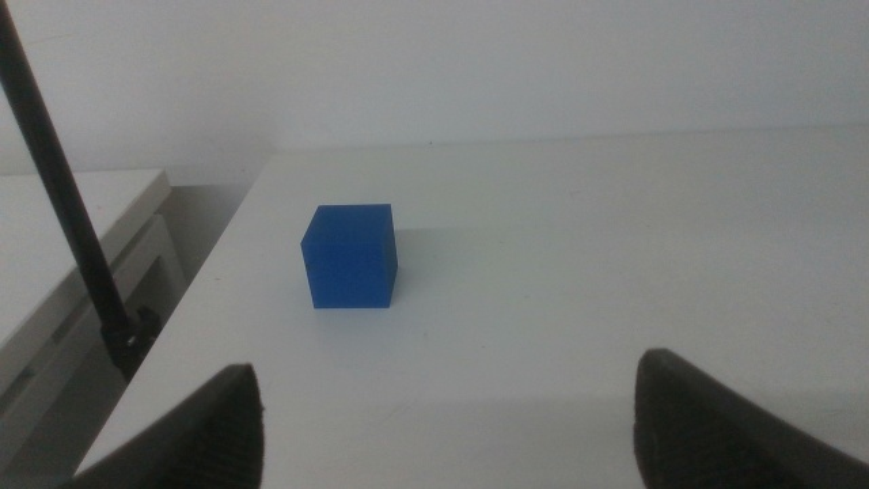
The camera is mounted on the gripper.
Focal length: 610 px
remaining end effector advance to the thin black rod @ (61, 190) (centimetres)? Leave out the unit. 29.6
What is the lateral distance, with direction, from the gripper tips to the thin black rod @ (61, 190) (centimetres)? left 25.1
